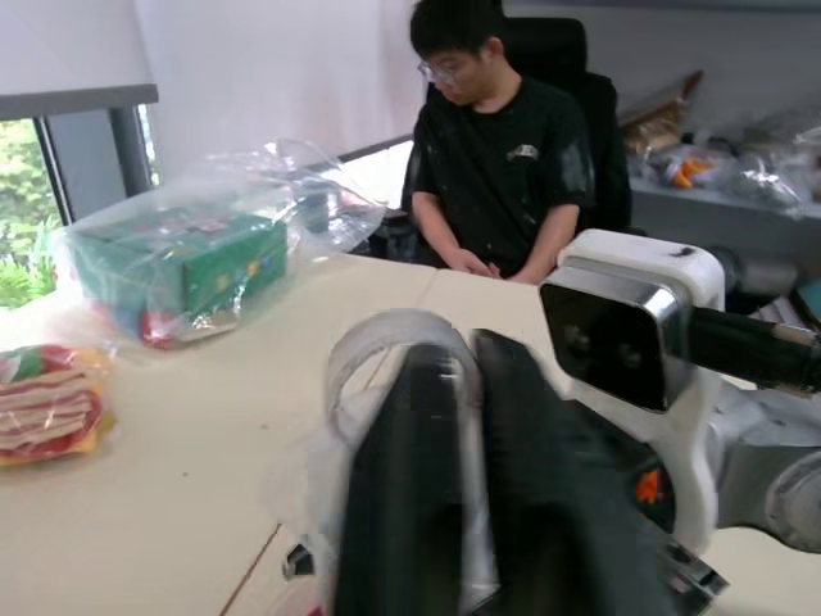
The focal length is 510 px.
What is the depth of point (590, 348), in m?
0.154
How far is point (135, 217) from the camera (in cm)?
47.6
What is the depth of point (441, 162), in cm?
108.6
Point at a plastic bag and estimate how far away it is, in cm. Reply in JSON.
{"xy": [177, 262], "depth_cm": 44.8}
